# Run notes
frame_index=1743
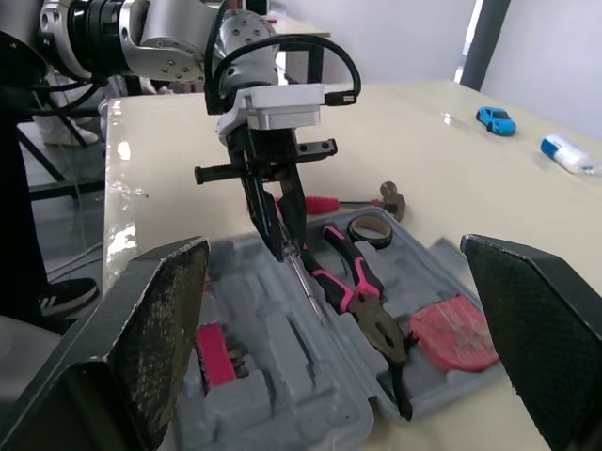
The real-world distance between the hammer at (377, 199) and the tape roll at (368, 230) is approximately 6 centimeters.
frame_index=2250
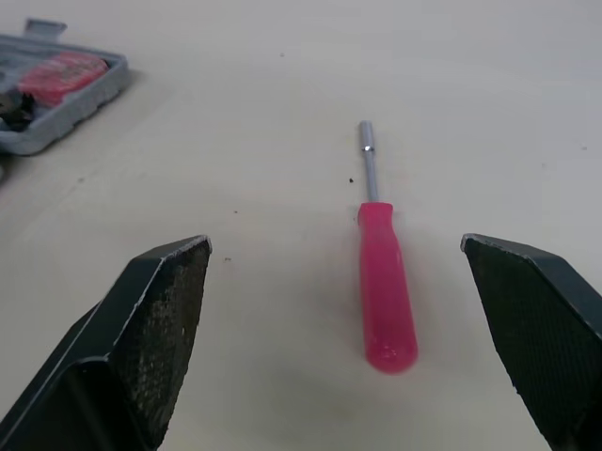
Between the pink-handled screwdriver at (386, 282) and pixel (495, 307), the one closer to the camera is pixel (495, 307).
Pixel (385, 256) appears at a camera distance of 17 centimeters.
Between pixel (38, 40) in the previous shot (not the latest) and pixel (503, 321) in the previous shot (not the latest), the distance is 37 centimeters.
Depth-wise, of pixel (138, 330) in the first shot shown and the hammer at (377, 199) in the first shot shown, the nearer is pixel (138, 330) in the first shot shown.
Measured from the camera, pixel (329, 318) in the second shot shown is 16 centimeters away.
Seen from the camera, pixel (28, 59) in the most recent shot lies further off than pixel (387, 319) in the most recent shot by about 16 centimeters.
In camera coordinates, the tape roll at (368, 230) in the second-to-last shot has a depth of 37 centimeters.
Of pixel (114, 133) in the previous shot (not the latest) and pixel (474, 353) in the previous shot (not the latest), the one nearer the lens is pixel (474, 353) in the previous shot (not the latest).
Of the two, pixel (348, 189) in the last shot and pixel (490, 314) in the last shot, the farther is pixel (348, 189) in the last shot.
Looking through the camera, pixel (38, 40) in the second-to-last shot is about 29 centimeters away.
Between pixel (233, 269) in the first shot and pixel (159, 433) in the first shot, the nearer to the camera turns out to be pixel (159, 433) in the first shot.
